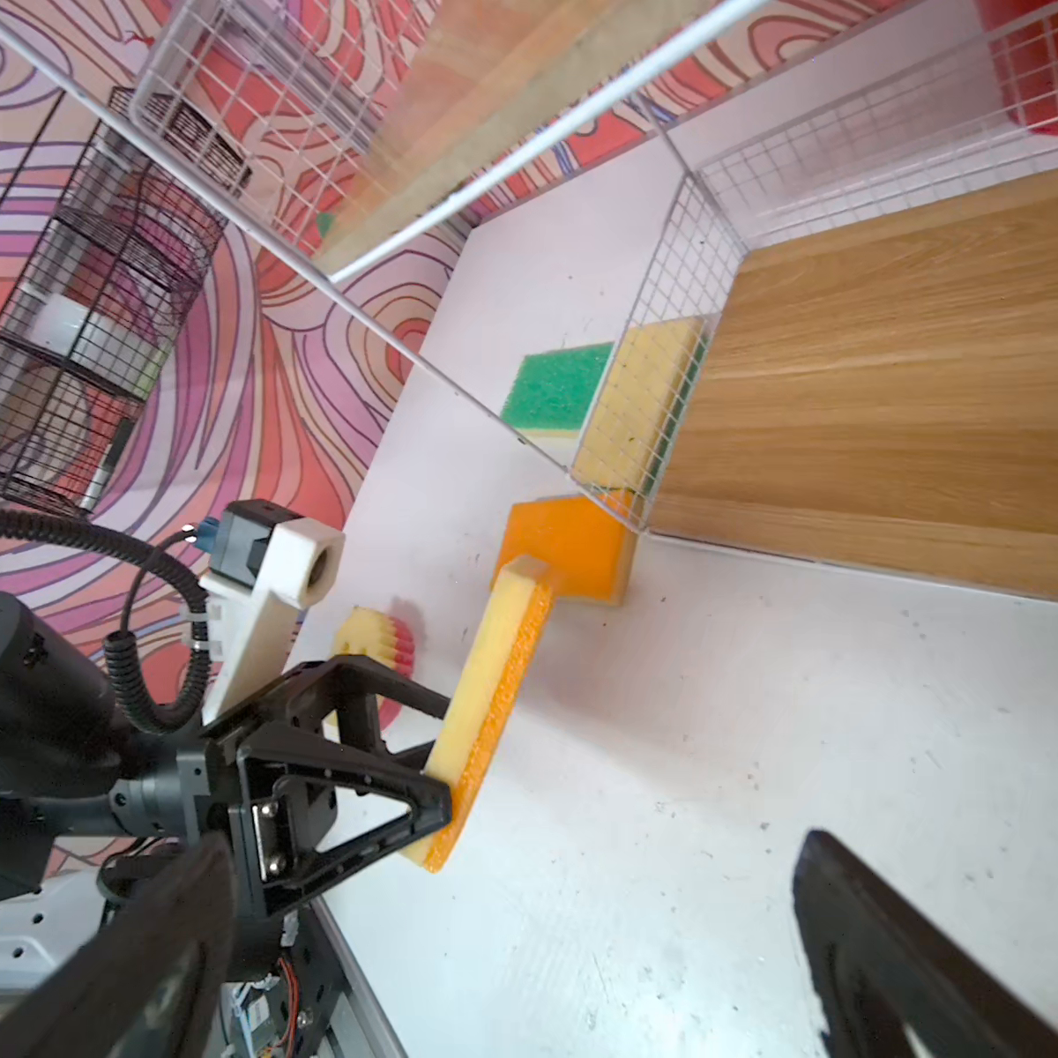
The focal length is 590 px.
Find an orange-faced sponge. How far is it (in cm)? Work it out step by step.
Location: (517, 611)
Opposite edges: (420, 863), (536, 560)
Size in pixels = sqrt((536 - 420)^2 + (863 - 560)^2) = 324 px
Physical size ≈ 12.0 cm
Distance from the camera = focal length * physical size / size in pixels = 590 * 12.0 / 324 = 21.9 cm
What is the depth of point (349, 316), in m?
0.80
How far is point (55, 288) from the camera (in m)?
0.59
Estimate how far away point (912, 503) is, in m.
0.26
